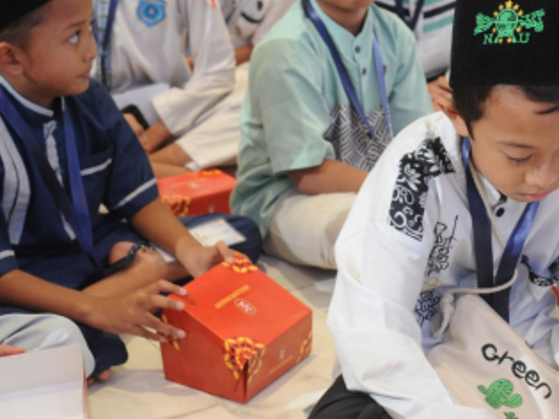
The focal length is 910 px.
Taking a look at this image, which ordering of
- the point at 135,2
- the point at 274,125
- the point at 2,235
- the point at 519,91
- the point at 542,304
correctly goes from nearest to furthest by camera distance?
the point at 519,91 < the point at 542,304 < the point at 2,235 < the point at 274,125 < the point at 135,2

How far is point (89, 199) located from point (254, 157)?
543mm

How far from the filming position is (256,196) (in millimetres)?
2539

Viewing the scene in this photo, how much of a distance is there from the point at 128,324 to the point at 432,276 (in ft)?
2.18

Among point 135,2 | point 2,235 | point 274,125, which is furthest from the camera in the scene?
point 135,2

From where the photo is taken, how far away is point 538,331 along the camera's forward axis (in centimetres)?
164

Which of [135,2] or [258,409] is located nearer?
[258,409]

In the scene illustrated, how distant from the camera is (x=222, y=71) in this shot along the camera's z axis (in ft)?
10.6

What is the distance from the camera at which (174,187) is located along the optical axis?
2.63m

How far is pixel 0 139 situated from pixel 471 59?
41.2 inches

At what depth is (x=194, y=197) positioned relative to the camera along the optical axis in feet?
8.38

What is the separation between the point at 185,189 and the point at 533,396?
1.39m

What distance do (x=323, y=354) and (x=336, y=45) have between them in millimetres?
810

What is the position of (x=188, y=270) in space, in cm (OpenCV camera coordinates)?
(-21, 15, 217)

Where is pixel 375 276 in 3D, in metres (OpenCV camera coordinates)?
(0.15, 0.11, 1.43)

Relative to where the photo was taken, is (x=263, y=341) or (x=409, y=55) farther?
(x=409, y=55)

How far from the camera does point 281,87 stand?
230 centimetres

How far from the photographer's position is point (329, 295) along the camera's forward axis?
7.62 feet

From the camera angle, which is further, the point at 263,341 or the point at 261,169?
the point at 261,169

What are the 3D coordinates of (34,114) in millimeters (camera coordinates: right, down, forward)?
(-525, -202, 1998)

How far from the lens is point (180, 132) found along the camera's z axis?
3.22 meters

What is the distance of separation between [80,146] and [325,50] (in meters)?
0.67

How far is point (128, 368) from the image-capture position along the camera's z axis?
2.06m
